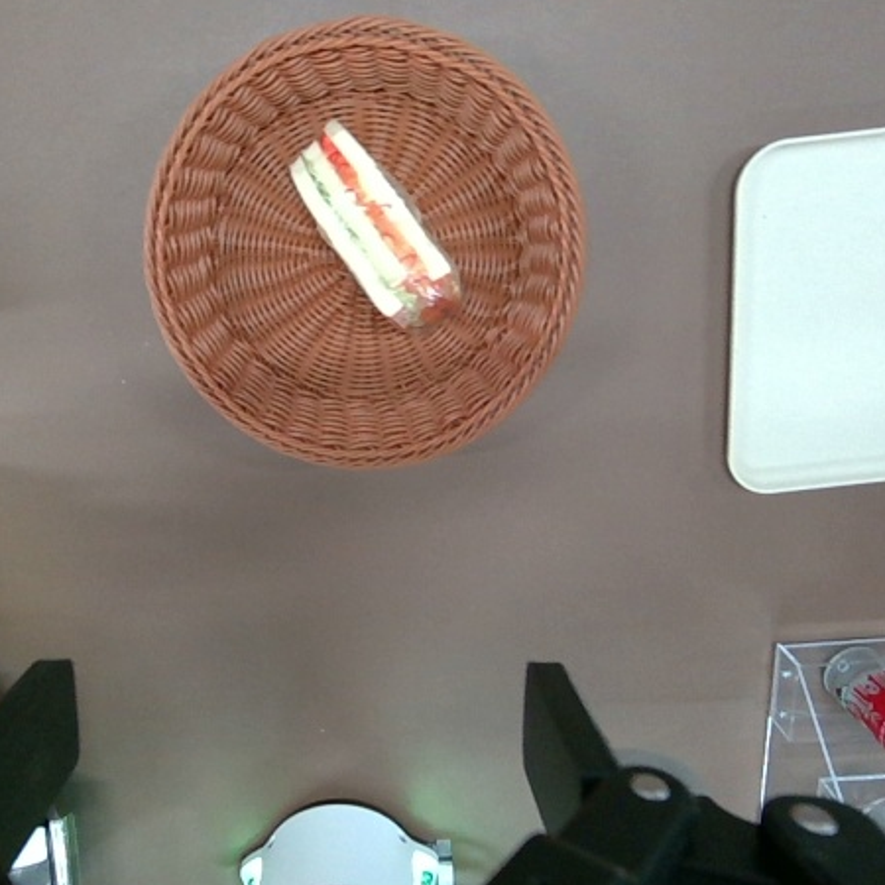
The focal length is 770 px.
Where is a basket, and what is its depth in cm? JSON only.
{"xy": [272, 329], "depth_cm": 56.5}
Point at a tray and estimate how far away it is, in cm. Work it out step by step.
Location: (858, 368)
Opposite edges: (857, 132), (857, 482)
Apparent size = 482 - 132 = 350 px
True size ≈ 26.6 cm
Distance from the camera = focal length * true size / apparent size = 770 * 26.6 / 350 = 58.5 cm
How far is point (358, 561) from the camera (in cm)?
63.5
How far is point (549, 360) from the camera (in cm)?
52.4
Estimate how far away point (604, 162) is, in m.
0.539
